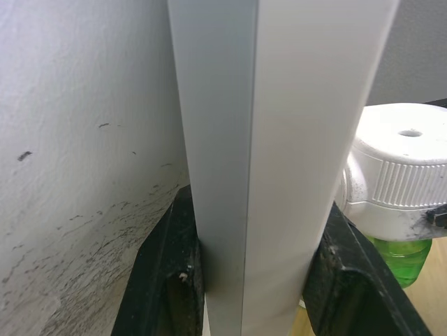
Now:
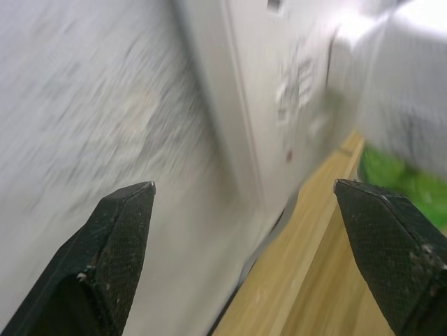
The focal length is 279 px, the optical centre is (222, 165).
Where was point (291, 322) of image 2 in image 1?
out of view
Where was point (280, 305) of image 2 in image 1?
out of view
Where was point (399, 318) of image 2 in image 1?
on the gripper
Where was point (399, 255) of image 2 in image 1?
on the gripper
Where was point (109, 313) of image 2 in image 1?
on the gripper
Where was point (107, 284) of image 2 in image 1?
on the gripper
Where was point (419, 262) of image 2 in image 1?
on the gripper
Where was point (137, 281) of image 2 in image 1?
on the gripper
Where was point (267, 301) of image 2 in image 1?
out of view
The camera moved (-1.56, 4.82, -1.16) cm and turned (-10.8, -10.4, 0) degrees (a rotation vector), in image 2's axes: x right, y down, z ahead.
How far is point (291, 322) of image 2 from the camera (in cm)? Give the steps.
In image 1: out of view, so can't triangulate
Depth ≈ 26.7 cm
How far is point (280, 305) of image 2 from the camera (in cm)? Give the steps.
In image 1: out of view, so can't triangulate
Depth ≈ 28.0 cm
